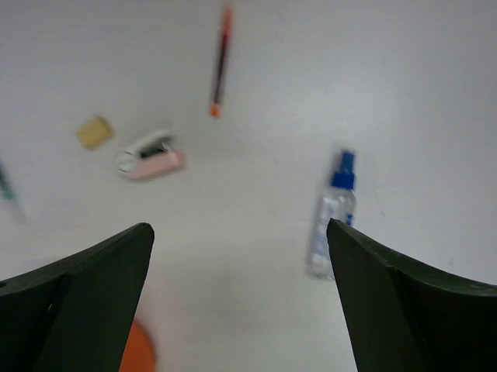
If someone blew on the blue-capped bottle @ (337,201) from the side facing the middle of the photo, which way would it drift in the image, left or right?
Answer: Right
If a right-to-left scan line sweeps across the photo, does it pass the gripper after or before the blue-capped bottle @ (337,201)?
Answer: After
